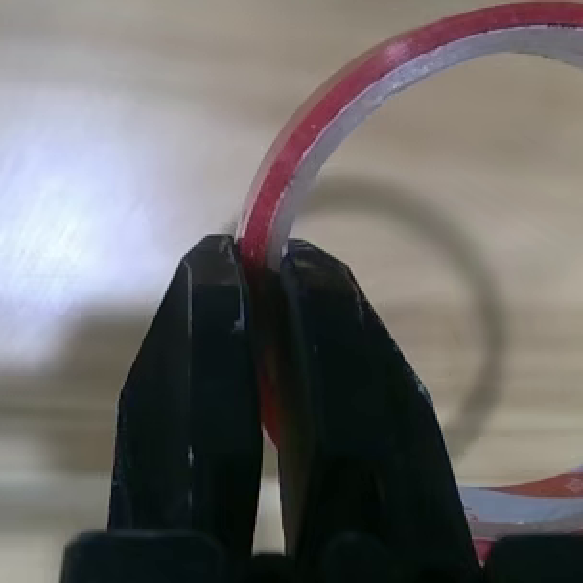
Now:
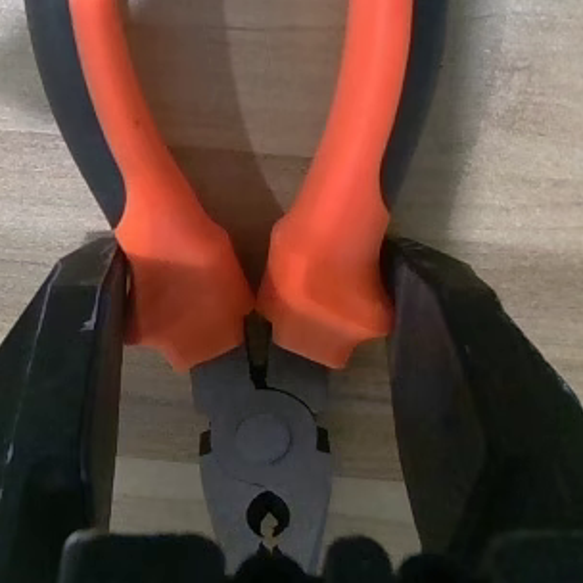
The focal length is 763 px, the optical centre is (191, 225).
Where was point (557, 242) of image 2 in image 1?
out of view
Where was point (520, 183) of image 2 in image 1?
out of view
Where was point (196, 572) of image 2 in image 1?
on the gripper
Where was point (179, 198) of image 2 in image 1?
out of view
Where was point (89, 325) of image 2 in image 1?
on the gripper
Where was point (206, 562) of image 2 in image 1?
on the gripper
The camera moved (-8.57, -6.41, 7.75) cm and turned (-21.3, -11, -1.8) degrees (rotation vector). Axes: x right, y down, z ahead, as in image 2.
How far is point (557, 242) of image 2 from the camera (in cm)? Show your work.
Match in image 1: out of view, so can't triangulate
Depth ≈ 11.8 cm
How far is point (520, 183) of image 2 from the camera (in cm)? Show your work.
Match in image 1: out of view, so can't triangulate
Depth ≈ 11.7 cm
